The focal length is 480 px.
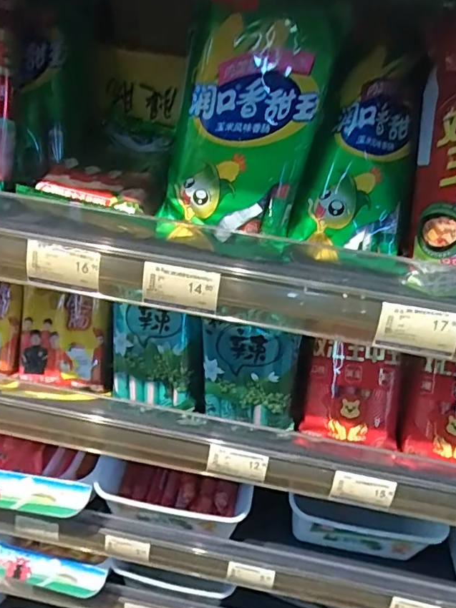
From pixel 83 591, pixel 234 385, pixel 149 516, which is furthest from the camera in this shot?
pixel 83 591

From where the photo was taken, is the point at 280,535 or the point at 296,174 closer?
the point at 296,174

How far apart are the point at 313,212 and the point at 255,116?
0.09 m

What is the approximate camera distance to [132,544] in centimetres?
70.4

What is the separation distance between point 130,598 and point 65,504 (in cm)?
29.2

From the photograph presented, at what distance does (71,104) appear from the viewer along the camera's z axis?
494mm

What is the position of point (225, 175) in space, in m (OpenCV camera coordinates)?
(-0.002, -0.102, 0.384)

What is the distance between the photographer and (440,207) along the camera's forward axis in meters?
0.37

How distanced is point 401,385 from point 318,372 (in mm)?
92

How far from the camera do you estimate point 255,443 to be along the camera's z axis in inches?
21.10

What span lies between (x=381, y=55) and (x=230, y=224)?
0.581 ft

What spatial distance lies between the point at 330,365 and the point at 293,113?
10.82 inches

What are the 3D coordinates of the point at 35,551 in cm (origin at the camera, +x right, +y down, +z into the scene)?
(-33.3, 42.8, 84.0)

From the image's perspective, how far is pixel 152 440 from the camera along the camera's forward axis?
1.831 feet

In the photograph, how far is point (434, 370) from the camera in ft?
1.71

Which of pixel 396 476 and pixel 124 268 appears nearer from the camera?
pixel 124 268

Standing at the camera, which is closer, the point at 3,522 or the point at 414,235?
the point at 414,235

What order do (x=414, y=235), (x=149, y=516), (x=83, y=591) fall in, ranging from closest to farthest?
(x=414, y=235) → (x=149, y=516) → (x=83, y=591)

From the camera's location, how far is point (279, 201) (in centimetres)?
38.7

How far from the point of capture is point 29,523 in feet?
2.37

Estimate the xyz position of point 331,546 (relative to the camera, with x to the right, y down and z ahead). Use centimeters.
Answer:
(14.9, 34.7, 69.4)

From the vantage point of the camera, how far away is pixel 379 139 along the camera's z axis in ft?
1.27

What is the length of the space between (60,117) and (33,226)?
0.12 meters
